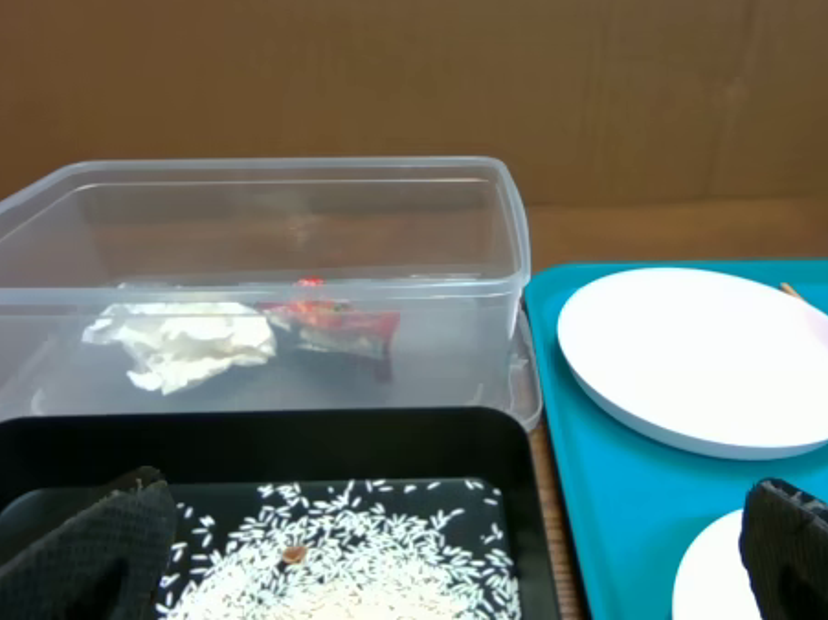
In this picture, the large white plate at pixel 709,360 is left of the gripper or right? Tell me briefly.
Pretty sure it's right.

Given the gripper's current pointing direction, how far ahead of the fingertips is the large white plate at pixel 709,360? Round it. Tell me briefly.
The large white plate at pixel 709,360: 0.25m.

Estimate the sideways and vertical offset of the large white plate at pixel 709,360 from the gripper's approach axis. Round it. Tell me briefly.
It's 0.16m right and 0.14m down.

